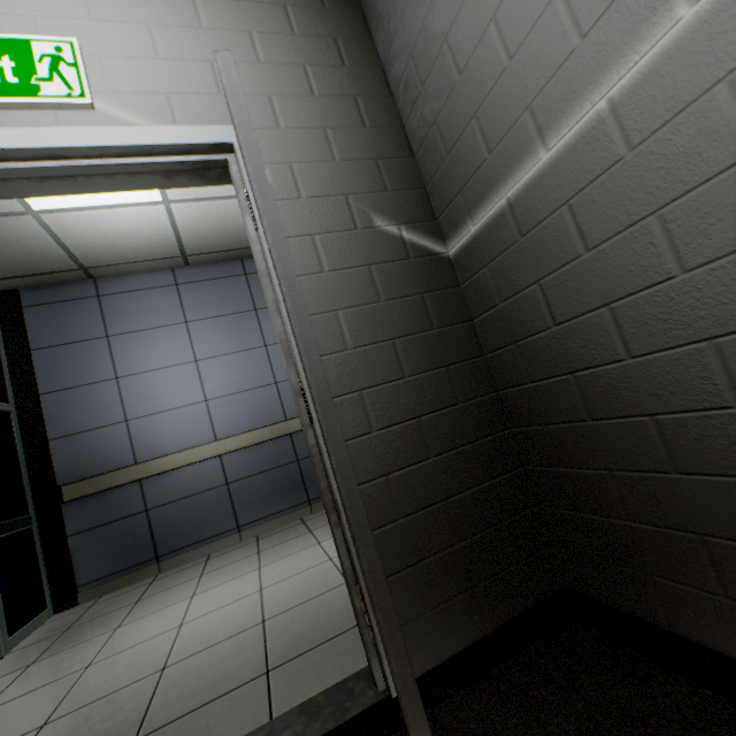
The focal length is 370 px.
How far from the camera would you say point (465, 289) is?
65.0 inches

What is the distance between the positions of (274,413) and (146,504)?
5.25 feet

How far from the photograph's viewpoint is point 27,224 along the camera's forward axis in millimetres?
3123

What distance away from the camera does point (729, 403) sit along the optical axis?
2.83ft

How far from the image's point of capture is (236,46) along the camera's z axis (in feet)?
5.22

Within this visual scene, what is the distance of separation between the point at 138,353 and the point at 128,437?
0.93 m

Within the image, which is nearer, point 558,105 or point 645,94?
point 645,94

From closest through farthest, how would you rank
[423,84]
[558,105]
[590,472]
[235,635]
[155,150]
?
[558,105] < [590,472] < [155,150] < [423,84] < [235,635]

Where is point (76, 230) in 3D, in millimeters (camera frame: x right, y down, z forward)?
(-2663, -1255, 3361)

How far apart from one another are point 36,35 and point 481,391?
2170 millimetres

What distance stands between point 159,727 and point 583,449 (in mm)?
1917

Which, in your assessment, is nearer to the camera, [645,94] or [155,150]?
[645,94]

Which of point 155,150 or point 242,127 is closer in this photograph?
point 242,127

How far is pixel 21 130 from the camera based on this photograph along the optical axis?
1.24m

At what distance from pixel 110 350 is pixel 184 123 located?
3.48 m

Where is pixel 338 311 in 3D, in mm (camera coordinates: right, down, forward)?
(-117, -228, 1473)

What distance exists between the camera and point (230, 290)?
462 centimetres

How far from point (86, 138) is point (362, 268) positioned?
42.4 inches

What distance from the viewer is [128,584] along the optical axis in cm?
368

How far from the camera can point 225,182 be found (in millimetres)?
1663

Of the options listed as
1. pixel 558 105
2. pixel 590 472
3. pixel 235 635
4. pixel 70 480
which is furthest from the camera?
pixel 70 480

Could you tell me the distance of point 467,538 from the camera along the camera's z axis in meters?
1.43

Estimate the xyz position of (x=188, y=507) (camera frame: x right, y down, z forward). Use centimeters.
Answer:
(-195, 151, 399)
